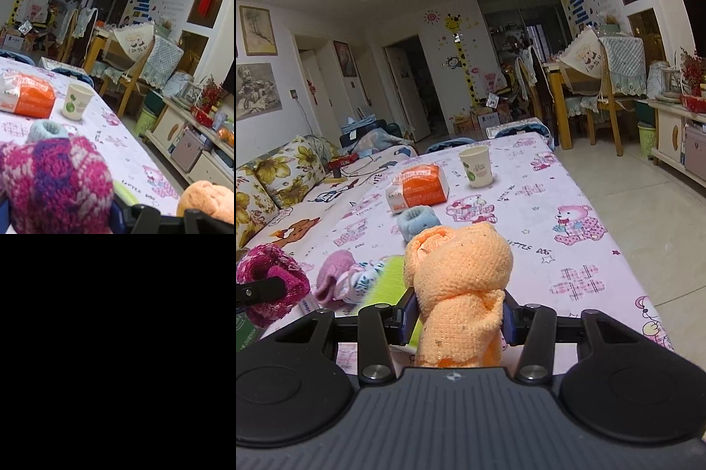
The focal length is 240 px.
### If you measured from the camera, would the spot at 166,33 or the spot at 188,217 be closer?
spot at 188,217

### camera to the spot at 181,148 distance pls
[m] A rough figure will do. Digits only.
1.6

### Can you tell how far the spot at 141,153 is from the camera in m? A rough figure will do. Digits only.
0.6

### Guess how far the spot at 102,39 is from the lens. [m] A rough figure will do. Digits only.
2.1

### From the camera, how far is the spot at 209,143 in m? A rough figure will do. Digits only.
1.4

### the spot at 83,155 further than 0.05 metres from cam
Yes.

